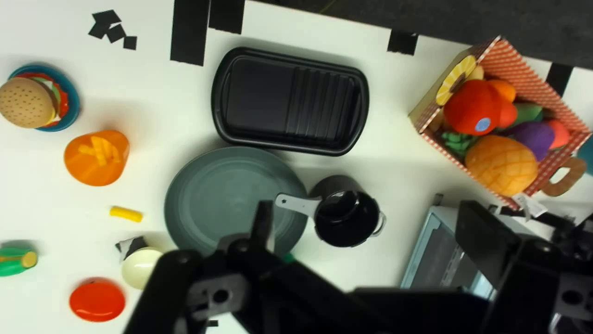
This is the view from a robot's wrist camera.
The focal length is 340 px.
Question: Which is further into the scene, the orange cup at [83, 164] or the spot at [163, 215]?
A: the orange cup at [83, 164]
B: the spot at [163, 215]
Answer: B: the spot at [163, 215]

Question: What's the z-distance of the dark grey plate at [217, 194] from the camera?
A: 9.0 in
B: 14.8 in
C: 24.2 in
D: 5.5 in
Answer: C: 24.2 in

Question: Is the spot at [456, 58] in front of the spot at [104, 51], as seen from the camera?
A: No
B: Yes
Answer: A: No

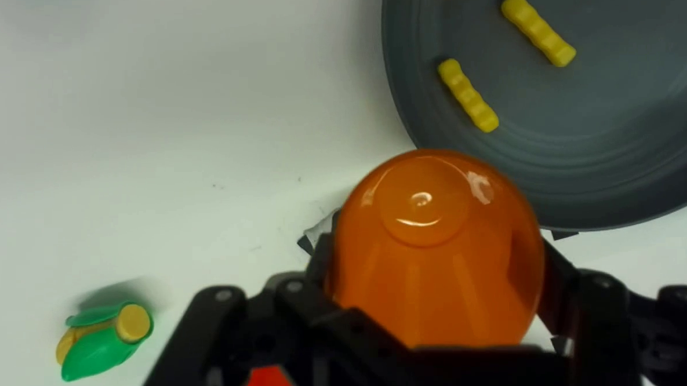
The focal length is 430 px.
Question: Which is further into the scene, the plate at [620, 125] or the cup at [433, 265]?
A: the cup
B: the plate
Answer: B: the plate

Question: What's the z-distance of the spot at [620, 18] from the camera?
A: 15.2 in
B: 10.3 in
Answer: B: 10.3 in

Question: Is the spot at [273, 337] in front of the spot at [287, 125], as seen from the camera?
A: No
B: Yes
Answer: B: Yes

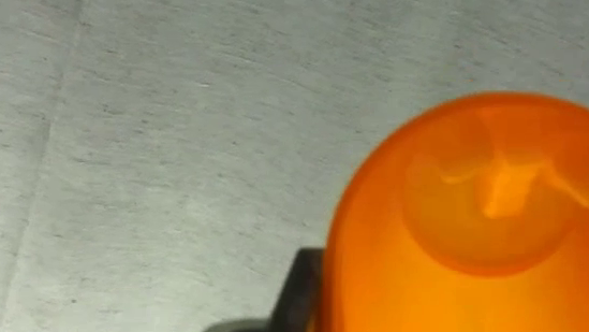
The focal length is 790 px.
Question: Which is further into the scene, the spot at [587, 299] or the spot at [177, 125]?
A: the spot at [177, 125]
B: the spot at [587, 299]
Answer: A: the spot at [177, 125]

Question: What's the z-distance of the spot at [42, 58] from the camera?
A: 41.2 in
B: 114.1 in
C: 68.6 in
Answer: A: 41.2 in

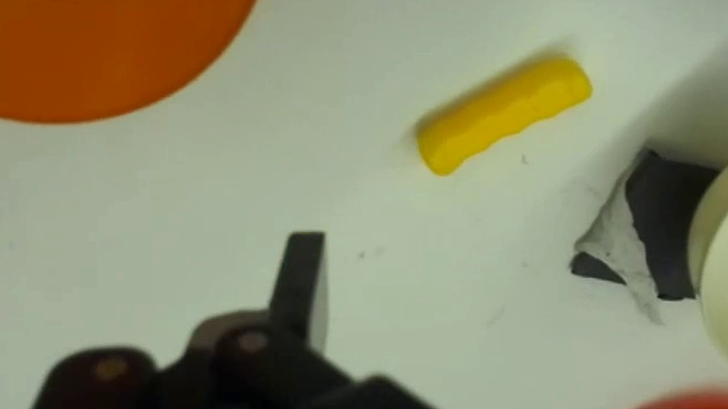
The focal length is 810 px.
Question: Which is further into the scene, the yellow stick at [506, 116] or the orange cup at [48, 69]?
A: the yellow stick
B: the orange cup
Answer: A: the yellow stick

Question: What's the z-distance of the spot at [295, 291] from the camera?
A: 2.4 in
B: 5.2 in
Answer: B: 5.2 in

